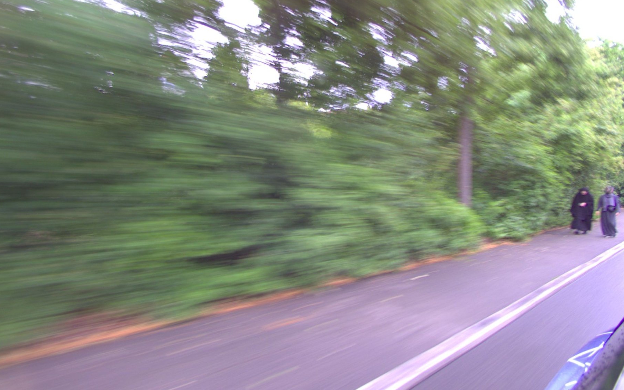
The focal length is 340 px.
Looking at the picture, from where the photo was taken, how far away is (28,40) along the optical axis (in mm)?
1938

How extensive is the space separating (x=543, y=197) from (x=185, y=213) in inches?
395

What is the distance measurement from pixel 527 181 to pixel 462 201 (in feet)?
11.6

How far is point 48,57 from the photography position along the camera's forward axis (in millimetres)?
2144

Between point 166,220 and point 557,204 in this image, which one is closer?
point 166,220

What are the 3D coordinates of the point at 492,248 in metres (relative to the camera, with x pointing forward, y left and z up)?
(8.22, -4.24, -1.22)

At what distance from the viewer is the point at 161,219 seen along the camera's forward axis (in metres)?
3.41

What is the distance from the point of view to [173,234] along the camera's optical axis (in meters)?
3.62

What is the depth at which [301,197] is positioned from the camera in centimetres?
428

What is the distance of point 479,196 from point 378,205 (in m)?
5.95

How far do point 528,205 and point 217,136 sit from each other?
10046mm

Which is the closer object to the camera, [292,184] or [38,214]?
[38,214]

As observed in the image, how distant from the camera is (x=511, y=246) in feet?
27.5

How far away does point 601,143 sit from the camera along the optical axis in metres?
11.2

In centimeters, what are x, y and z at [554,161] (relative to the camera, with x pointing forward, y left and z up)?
(1022, -711, 93)

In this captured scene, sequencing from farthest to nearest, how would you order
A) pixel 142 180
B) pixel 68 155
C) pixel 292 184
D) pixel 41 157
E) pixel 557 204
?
pixel 557 204, pixel 292 184, pixel 142 180, pixel 68 155, pixel 41 157

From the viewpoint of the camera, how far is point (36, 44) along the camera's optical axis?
1.97 metres

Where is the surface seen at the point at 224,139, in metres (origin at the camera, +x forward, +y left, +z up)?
(3.64, 0.94, 0.57)

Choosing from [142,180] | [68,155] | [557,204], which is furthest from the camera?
[557,204]

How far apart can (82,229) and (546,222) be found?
13.3 metres

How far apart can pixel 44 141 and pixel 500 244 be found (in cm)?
919

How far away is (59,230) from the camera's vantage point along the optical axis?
2969mm

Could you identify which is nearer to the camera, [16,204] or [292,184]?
[16,204]
